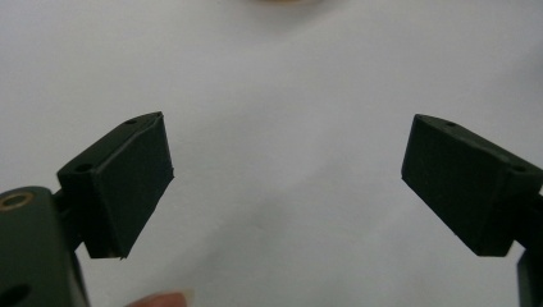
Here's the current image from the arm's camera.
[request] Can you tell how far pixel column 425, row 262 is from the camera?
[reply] Estimated at 13.1 centimetres.
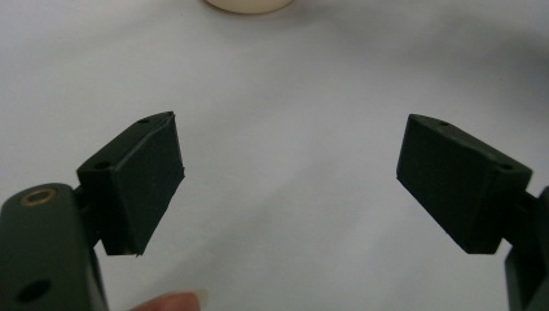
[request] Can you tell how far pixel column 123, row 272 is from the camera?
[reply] Estimated at 13.0 centimetres.
